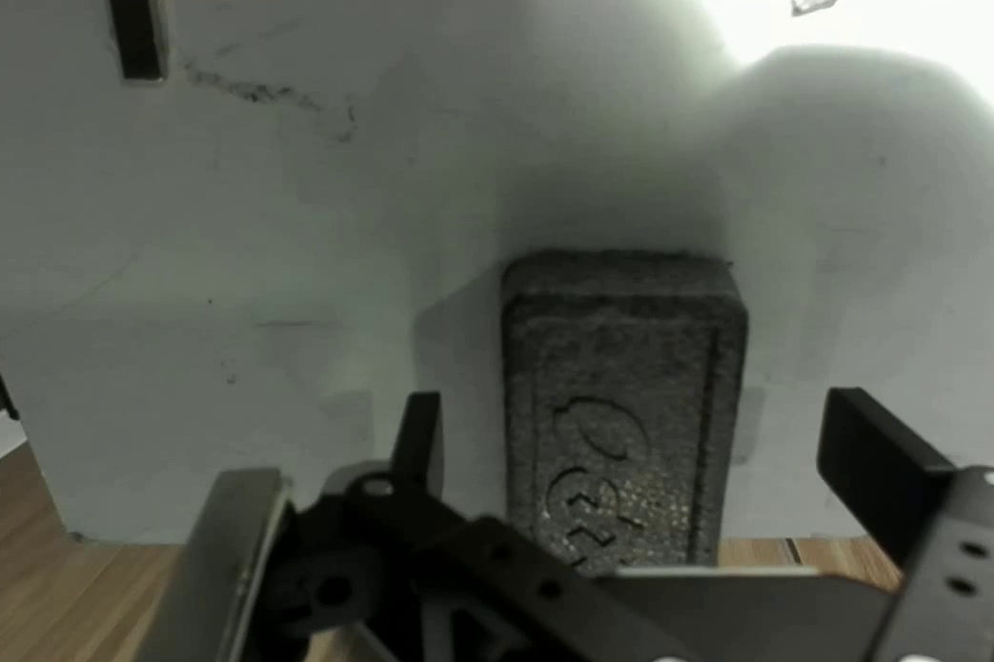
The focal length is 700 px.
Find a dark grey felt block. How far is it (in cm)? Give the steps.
Location: (622, 320)
Edge pixels: (506, 412), (735, 412)
Apparent span = 735 − 506 = 229 px
Real span ≈ 5.0 cm
Distance from the camera = focal length × real span ÷ apparent span = 700 × 5.0 ÷ 229 = 15.3 cm
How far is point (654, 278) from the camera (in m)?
0.15
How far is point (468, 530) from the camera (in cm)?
9.4
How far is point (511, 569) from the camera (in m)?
0.09
